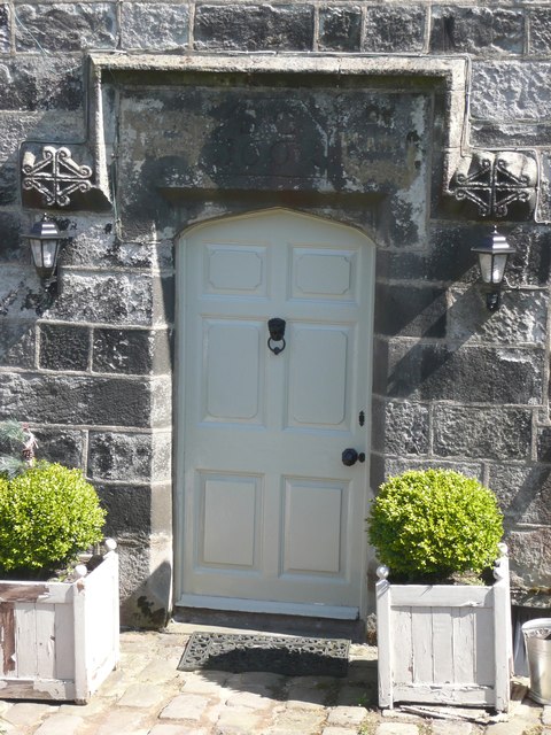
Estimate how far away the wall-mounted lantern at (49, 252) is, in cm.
591.0
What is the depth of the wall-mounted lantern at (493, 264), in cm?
559.4
